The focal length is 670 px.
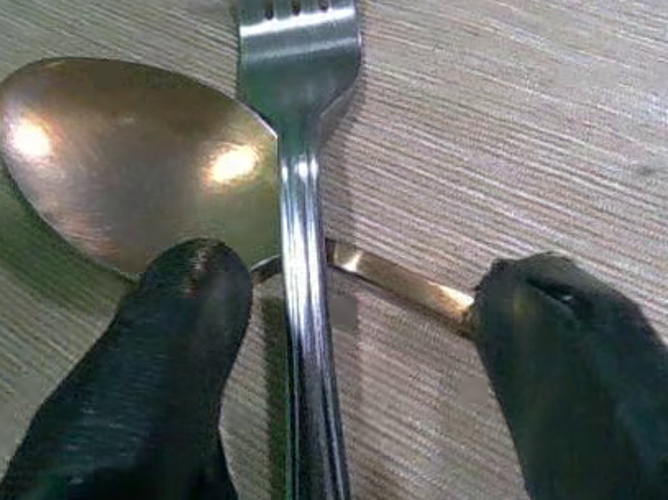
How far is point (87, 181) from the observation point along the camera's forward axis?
125 millimetres

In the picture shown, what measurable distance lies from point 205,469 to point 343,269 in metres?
0.051

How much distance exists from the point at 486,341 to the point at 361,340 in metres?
0.021

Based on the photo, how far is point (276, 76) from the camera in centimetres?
13.4

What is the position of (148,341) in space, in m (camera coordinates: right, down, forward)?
(-0.020, 0.010, 0.072)

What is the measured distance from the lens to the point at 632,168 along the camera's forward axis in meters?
0.125

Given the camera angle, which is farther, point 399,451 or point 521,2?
point 521,2

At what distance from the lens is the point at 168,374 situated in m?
0.068

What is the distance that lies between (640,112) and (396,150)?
0.157ft

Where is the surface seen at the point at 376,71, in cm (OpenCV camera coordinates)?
(0.9, -3.9, 14.3)

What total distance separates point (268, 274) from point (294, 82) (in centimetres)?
4.1

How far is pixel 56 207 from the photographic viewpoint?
0.402 feet

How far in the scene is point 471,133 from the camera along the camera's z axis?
133mm

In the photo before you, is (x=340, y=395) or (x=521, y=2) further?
(x=521, y=2)

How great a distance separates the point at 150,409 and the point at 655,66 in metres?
0.120

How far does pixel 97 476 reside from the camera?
0.058 meters

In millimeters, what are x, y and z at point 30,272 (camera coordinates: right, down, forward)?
(-59, 5, 128)

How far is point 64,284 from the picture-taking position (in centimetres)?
12.5

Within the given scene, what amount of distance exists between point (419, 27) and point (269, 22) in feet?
0.108

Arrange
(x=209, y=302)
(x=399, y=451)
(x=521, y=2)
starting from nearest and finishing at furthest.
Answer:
(x=209, y=302) → (x=399, y=451) → (x=521, y=2)

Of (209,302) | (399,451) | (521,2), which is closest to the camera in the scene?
(209,302)

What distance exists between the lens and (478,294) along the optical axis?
0.375ft
